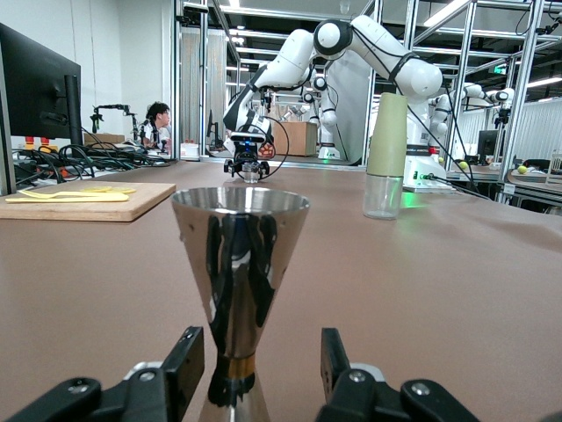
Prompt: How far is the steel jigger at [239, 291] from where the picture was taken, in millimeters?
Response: 110mm

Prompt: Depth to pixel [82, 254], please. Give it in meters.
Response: 0.377m

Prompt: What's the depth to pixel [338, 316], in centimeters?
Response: 27.6cm

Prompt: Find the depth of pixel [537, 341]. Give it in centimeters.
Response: 25.3cm

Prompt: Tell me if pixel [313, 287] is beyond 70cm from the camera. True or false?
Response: False

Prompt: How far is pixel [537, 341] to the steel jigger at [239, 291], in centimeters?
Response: 26.0cm

